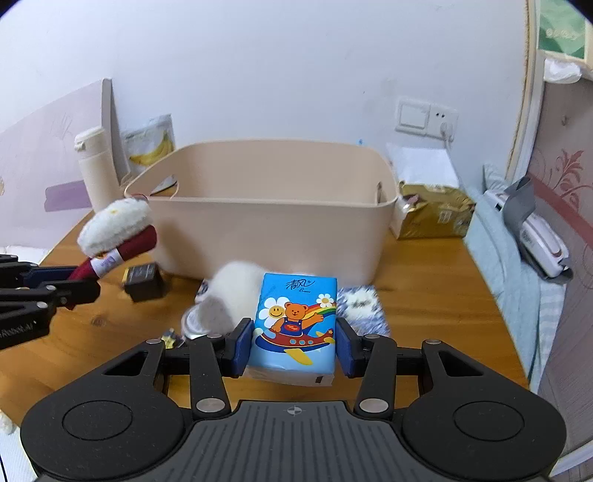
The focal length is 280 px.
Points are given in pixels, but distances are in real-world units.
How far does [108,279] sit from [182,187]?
0.18 m

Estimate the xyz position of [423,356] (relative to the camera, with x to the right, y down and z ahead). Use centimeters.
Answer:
(4.4, 3.3, 8.3)

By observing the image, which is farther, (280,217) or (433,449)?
(280,217)

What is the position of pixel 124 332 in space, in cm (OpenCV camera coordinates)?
(-18.7, 7.8, 25.6)

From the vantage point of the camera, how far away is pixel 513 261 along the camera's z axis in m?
0.39

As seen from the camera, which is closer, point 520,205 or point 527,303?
point 527,303

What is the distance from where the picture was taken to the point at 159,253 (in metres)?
0.29

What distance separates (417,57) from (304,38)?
273 mm

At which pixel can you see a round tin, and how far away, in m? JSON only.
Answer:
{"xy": [191, 322], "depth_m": 0.248}

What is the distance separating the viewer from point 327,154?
38.3cm

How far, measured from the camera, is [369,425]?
5.0cm

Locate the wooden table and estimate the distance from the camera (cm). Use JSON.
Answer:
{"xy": [427, 293], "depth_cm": 30.3}

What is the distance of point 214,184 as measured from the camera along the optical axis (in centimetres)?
43.0

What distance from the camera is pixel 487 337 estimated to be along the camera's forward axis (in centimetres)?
24.7

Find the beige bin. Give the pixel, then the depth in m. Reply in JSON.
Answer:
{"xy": [267, 222], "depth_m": 0.236}

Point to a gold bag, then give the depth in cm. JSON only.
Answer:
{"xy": [433, 214], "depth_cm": 35.8}

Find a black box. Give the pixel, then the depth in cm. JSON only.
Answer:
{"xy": [142, 281], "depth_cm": 27.6}

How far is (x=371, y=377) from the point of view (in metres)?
0.07

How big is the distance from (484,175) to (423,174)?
0.44 metres

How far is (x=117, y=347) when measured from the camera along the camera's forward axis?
9.45 inches

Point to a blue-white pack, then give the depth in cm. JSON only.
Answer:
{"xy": [361, 307], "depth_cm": 26.1}

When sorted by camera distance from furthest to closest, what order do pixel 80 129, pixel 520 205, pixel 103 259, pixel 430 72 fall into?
1. pixel 80 129
2. pixel 430 72
3. pixel 520 205
4. pixel 103 259

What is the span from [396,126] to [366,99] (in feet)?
0.34
